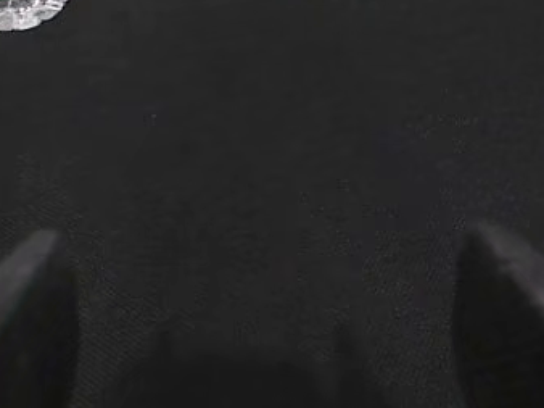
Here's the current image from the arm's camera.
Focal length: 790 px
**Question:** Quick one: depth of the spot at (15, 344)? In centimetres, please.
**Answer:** That's 9.6 cm.

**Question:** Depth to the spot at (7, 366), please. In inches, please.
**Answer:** Approximately 3.7 in.

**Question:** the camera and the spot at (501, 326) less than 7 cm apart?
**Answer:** No

